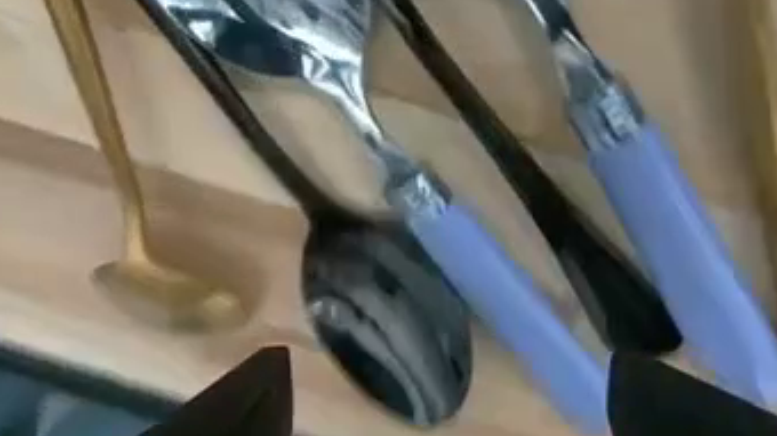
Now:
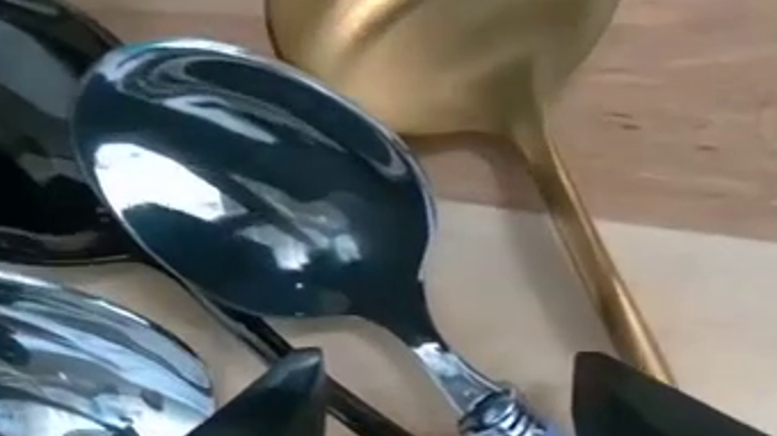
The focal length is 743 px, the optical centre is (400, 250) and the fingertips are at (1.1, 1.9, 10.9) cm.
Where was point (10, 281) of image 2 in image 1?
out of view
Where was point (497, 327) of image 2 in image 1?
[629, 8]
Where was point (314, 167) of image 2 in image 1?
out of view
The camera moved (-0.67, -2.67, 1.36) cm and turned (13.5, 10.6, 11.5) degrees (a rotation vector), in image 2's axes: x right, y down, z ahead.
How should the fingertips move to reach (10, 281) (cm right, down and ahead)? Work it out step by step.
In image 1: out of view, so can't triangulate
Depth by eye ≈ 10.0 cm
Right of the camera = (x - centre x) · depth / focal length = (10 - 400) · 10.0 / 743 = -5.2 cm
Down from the camera = (y - centre y) · depth / focal length = (281 - 250) · 10.0 / 743 = 0.4 cm
From the fingertips = (right, down, depth) - fingertips = (-5.2, 0.4, 10.0) - (1.1, 1.9, 10.9) = (-6.3, -1.5, -0.9) cm
Between the fingers? no
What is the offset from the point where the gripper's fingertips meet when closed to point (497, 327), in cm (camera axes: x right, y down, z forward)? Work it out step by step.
In image 1: (629, 8)
Lens distortion: small
Without the rotation = (629, 8) rotated by (-13.5, -10.6, -11.5) degrees = (447, 171)
Parallax in y = 171 - 327 = -156 px
Pixels from centre = 171 - 250 = -79 px
Depth = (focal length · move down - pixels from centre · move ahead) / parallax = (743 · (-2.67) - (-79) · 1.36) / (-156) = (-1983.81 - (-107.44)) / (-156) = -1876.37 / (-156) = 12.0 cm
Right of the camera = (x - centre x) · depth / focal length = (497 - 400) · 12.0 / 743 = 1.6 cm
Down from the camera = (y - centre y) · depth / focal length = (327 - 250) · 12.0 / 743 = 1.2 cm
From the fingertips = (right, down, depth) - fingertips = (1.6, 1.2, 12.0) - (1.1, 1.9, 10.9) = (0.5, -0.7, 1.1) cm
Between the fingers? maybe
